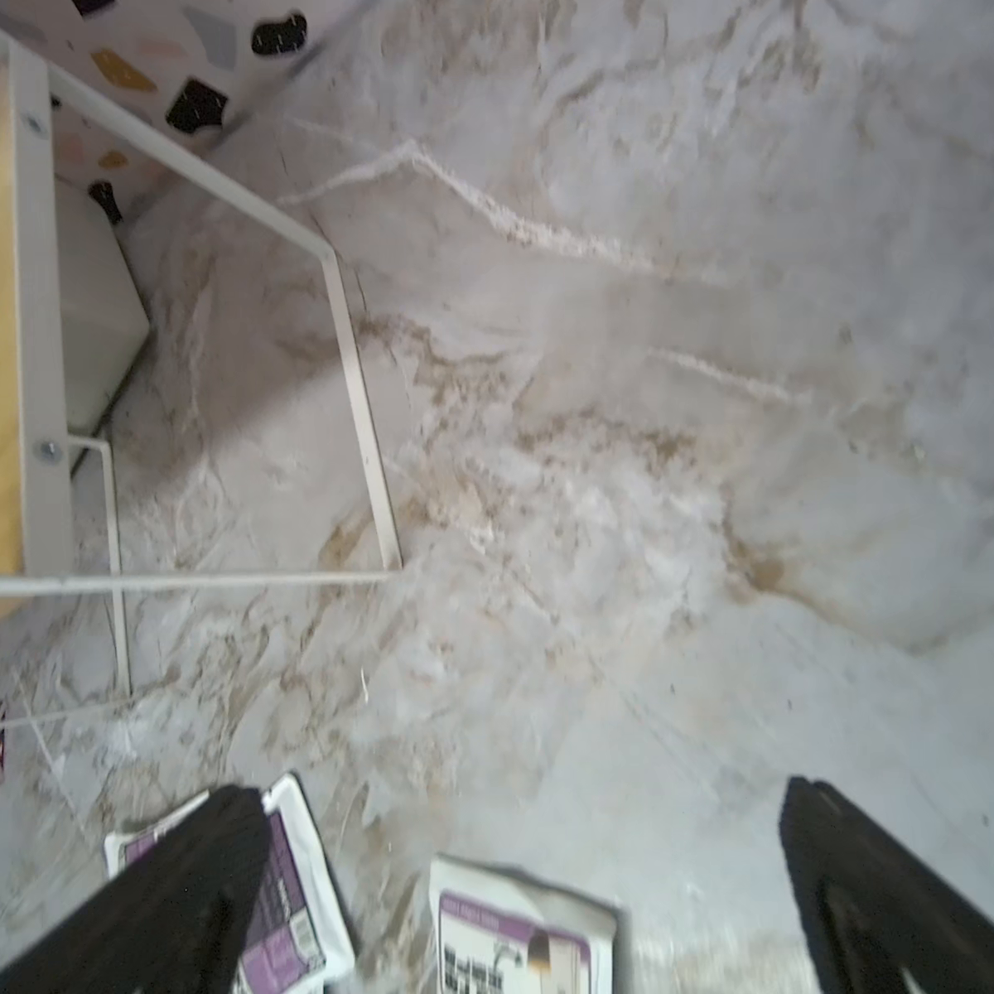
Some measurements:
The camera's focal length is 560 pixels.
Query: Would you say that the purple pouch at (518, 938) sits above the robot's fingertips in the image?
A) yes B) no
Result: B) no
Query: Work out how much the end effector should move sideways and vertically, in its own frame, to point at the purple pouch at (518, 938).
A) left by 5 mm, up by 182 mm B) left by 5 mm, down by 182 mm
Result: B) left by 5 mm, down by 182 mm
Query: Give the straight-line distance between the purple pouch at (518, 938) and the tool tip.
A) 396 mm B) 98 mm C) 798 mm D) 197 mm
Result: D) 197 mm
